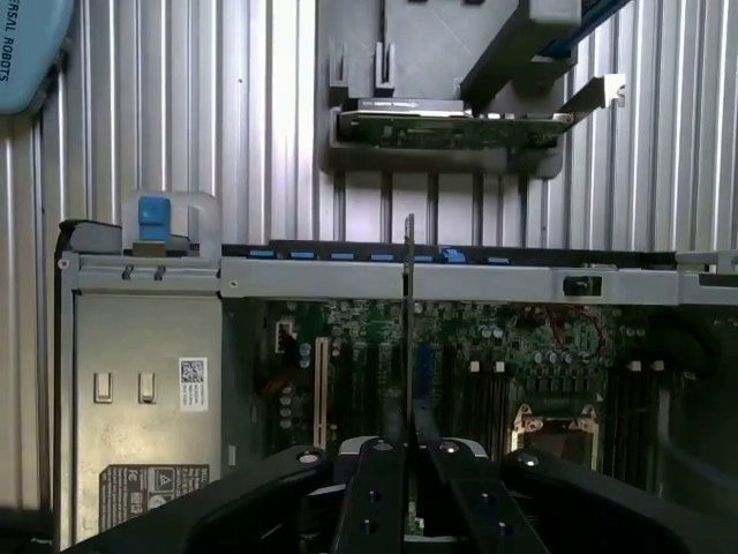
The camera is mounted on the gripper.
depth to the point at (429,311): 36.8 centimetres
measured depth of the point at (299,532): 10.0 centimetres
depth at the point at (462,392): 37.1 centimetres
closer: the point at (206,247) or the point at (23,478): the point at (206,247)
estimated depth of the point at (418,334): 36.8 centimetres
